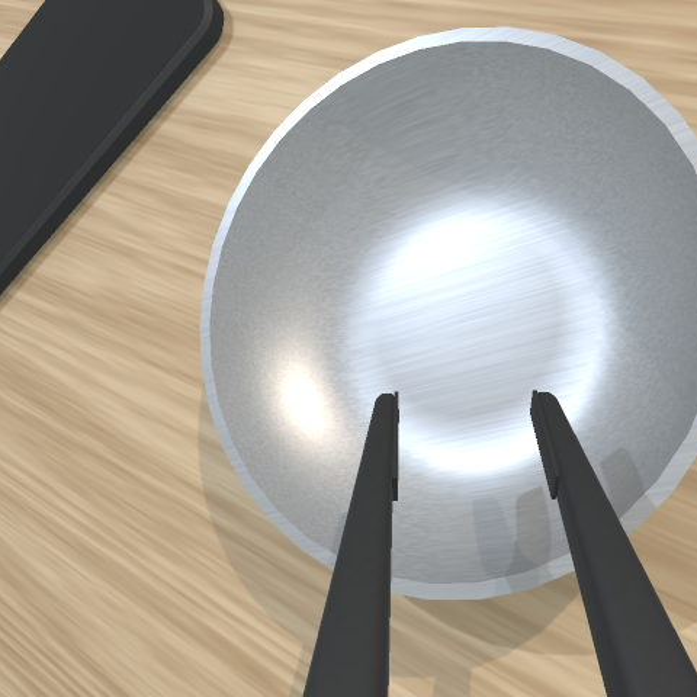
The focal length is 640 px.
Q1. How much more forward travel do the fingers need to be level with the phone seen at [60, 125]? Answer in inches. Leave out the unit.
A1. 5.1

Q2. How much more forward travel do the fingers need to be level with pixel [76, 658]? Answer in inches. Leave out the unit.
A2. 0.8

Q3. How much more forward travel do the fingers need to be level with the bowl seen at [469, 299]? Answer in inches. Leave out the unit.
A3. 1.7

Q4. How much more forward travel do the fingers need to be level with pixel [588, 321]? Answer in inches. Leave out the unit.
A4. 1.2

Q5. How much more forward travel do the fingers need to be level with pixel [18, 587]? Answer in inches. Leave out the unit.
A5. 1.6

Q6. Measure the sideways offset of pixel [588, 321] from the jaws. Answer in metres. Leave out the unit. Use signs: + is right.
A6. +0.030

